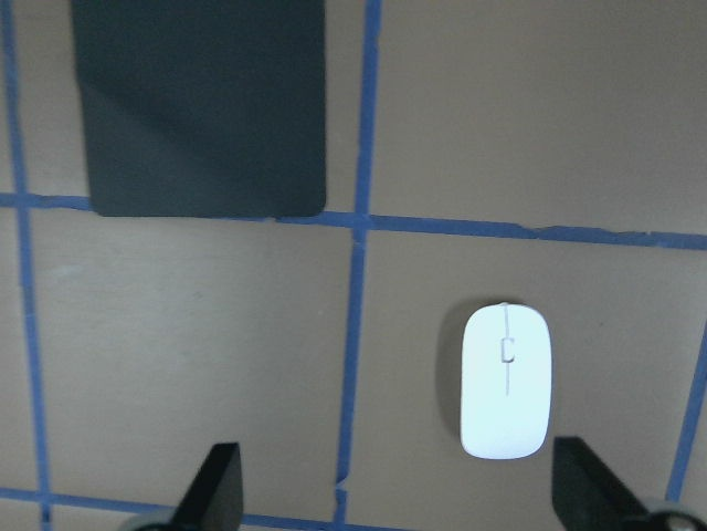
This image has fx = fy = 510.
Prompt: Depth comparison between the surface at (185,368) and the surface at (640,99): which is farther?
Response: the surface at (185,368)

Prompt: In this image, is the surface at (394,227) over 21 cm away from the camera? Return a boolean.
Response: true

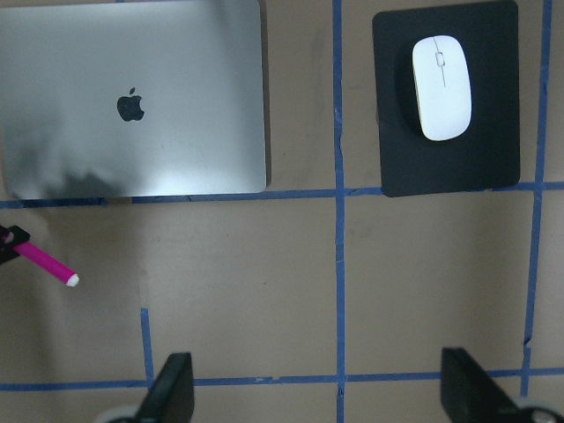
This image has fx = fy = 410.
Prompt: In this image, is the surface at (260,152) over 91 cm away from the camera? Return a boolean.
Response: false

